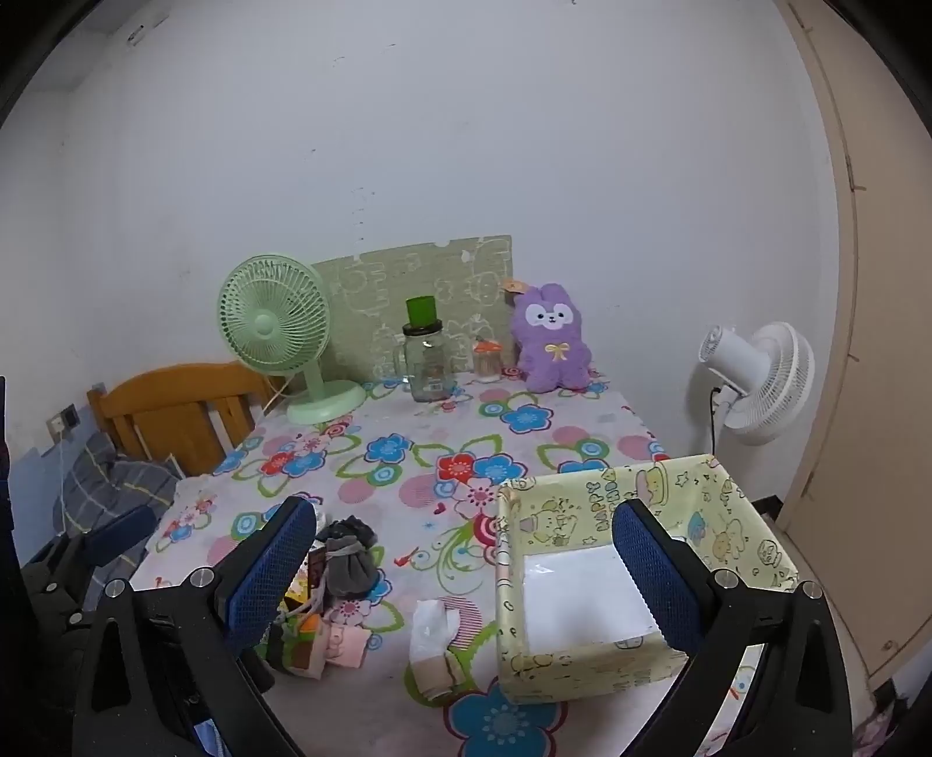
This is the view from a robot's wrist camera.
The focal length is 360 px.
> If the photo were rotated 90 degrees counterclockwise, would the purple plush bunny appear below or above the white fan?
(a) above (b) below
(b) below
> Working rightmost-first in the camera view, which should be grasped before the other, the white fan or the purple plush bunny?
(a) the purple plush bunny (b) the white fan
(b) the white fan
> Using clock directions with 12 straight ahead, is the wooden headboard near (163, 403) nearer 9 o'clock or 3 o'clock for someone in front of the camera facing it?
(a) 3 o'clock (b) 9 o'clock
(a) 3 o'clock
